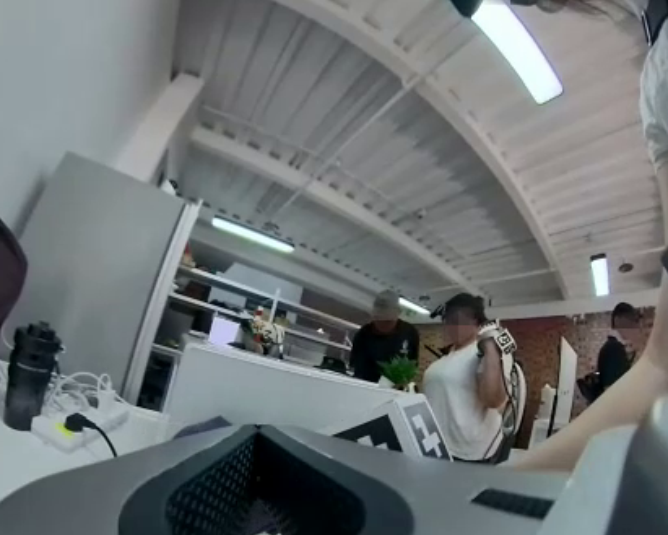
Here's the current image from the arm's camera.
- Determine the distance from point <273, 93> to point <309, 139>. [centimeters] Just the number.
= 55
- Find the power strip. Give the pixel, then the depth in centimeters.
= <54, 433>, 17 cm
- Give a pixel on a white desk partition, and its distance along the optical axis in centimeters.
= <265, 384>, 27 cm
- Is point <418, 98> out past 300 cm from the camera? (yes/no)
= no
